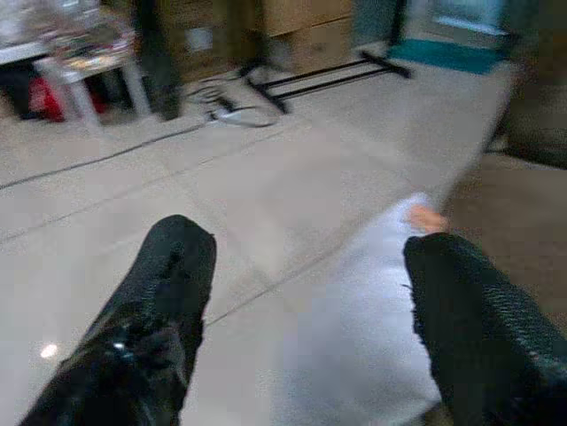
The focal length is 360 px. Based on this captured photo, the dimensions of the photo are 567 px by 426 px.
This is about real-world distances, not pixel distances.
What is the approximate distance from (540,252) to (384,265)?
0.158 m

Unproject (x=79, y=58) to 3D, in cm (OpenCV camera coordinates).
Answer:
(-67.3, -50.0, 117.7)

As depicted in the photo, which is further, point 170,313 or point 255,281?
point 255,281

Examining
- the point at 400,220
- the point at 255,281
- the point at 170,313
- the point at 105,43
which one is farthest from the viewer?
the point at 105,43

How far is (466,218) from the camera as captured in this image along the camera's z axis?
447mm

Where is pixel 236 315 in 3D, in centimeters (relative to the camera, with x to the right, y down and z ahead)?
(-10.1, 22.8, 77.9)

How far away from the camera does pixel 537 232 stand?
0.393m

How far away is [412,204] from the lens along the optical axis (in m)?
0.493

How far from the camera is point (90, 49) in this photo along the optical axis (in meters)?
1.181

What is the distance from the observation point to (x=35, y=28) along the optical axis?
118.9cm

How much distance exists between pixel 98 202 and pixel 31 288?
30.2 centimetres

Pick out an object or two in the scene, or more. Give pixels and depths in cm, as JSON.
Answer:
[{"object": "white pillow", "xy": [372, 303], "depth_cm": 37.9}]

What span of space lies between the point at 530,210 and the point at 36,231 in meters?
1.124

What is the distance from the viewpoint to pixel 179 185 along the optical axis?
1098 millimetres

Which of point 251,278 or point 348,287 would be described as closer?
point 348,287

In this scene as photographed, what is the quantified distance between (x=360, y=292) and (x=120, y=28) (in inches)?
49.06

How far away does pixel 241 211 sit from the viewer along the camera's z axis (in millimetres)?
1000

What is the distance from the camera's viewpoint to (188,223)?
0.096 meters
